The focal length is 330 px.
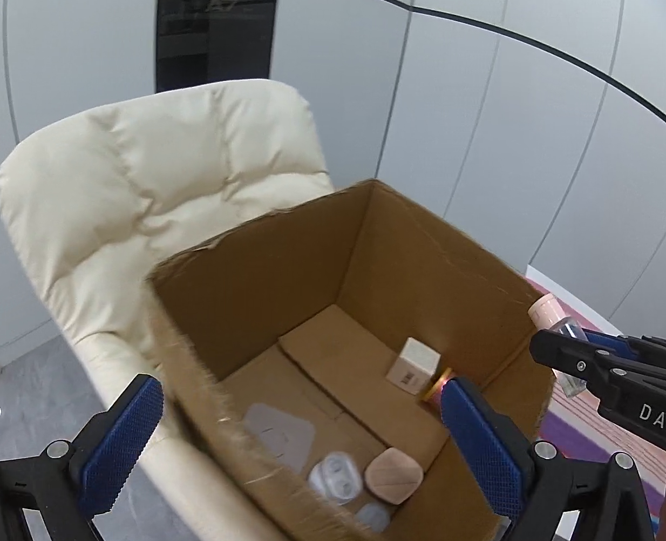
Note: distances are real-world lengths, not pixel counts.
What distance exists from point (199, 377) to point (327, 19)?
117.8cm

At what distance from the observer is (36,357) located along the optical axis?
0.700 metres

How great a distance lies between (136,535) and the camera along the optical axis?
1.547 ft

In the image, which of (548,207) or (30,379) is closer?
(30,379)

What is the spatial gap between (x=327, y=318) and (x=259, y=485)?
32.8 cm

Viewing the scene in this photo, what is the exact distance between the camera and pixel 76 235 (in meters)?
0.278

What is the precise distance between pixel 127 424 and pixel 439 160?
1.560m

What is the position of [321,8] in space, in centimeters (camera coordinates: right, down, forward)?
(-1.2, -87.7, 85.1)

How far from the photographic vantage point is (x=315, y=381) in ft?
1.326

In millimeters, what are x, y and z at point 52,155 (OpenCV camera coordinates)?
(-304, -134, 250)

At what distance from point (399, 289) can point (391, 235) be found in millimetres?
76

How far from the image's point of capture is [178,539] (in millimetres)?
499

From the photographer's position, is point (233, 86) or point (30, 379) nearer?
point (233, 86)

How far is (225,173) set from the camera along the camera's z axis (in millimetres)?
482

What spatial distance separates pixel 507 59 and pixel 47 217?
4.839ft

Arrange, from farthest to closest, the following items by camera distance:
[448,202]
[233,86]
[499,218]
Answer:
1. [448,202]
2. [499,218]
3. [233,86]

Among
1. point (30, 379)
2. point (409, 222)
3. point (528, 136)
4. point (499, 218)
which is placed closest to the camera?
point (409, 222)

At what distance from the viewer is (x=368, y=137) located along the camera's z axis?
1471 millimetres

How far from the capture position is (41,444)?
20.56 inches

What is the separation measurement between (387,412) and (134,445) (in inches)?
14.49

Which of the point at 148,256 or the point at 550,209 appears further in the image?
the point at 550,209

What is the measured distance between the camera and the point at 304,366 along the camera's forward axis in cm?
41.5

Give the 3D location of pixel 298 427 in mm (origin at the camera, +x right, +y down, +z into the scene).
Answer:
(-35, 171, 332)
